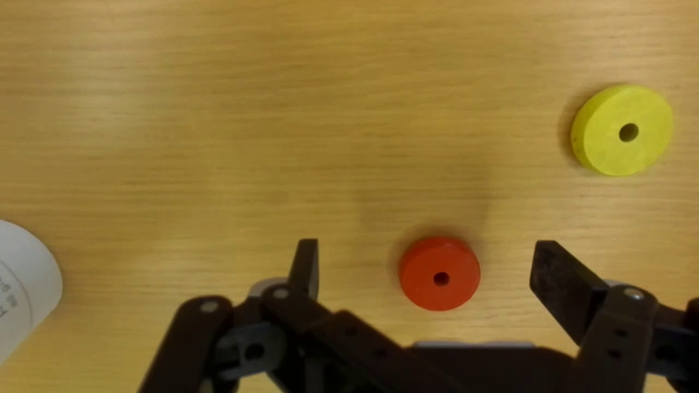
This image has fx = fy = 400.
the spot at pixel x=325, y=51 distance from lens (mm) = 162
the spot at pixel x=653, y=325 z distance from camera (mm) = 98
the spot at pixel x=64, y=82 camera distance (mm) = 170
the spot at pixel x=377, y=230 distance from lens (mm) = 189
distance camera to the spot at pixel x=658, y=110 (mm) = 157
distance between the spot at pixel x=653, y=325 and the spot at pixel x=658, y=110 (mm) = 100
